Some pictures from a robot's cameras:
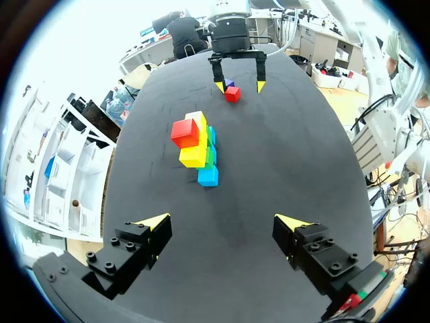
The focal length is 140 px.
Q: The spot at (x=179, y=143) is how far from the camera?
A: 7.4 in
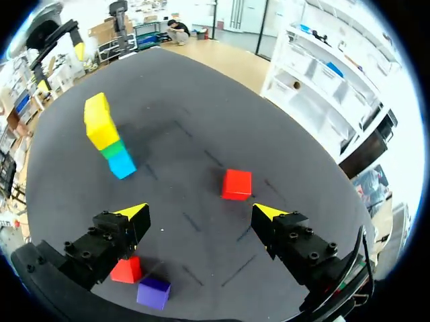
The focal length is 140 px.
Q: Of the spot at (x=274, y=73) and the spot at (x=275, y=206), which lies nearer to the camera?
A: the spot at (x=275, y=206)
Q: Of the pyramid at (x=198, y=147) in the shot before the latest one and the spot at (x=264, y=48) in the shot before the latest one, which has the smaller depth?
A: the pyramid at (x=198, y=147) in the shot before the latest one
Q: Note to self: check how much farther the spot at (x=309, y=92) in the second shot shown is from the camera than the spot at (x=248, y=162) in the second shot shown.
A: 48.8 in
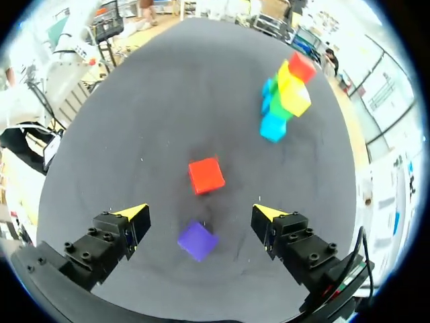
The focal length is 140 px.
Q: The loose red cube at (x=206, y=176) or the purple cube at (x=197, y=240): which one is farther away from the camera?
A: the loose red cube
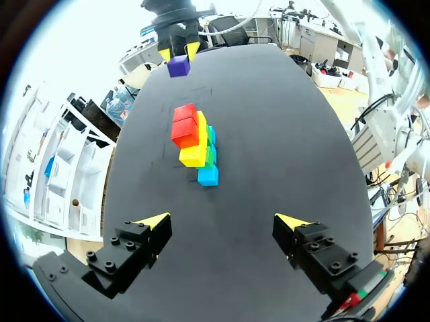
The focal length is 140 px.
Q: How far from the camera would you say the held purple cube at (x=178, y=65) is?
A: 7.0 in
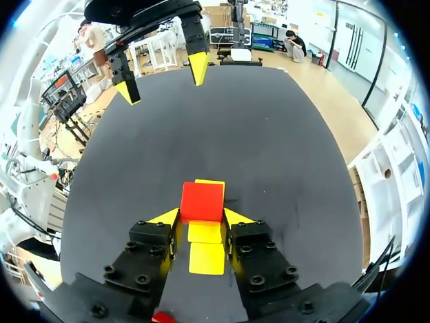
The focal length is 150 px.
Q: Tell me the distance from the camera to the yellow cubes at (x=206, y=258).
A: 4.2 in
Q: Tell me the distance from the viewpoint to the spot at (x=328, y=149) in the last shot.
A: 10.5 in
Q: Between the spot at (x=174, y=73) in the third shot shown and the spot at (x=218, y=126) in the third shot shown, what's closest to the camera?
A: the spot at (x=218, y=126) in the third shot shown
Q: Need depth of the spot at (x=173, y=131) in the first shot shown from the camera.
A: 7.3 in
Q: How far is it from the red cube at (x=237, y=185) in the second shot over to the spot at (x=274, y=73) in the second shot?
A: 59.9 in
